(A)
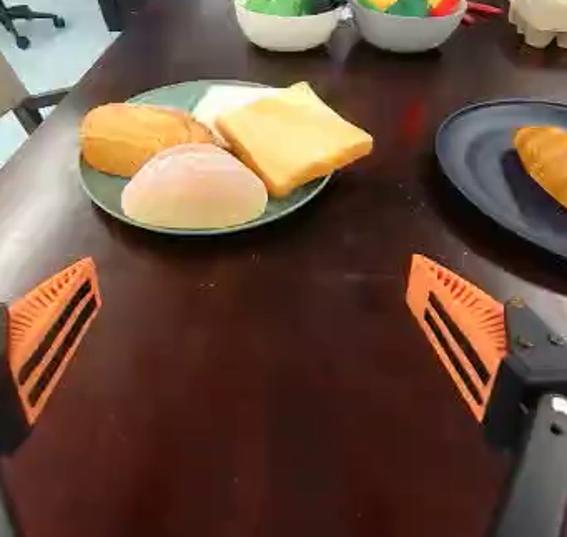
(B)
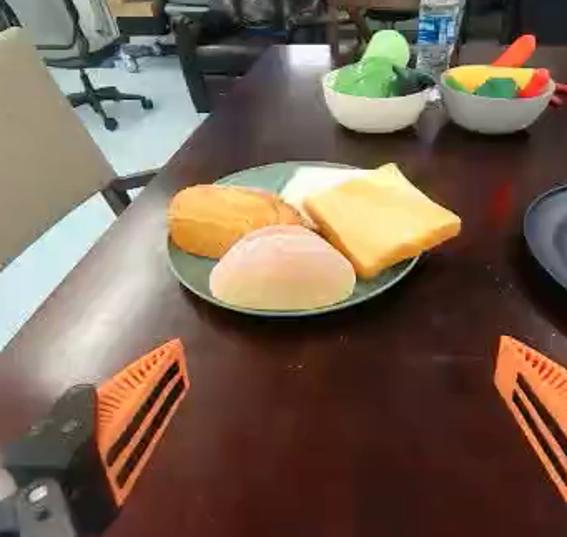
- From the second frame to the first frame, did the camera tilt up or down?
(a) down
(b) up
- (a)
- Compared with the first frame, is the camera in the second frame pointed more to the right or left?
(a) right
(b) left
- (b)
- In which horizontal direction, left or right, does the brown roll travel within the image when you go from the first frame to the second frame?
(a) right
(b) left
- (a)
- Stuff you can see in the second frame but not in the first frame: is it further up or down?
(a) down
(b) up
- (b)
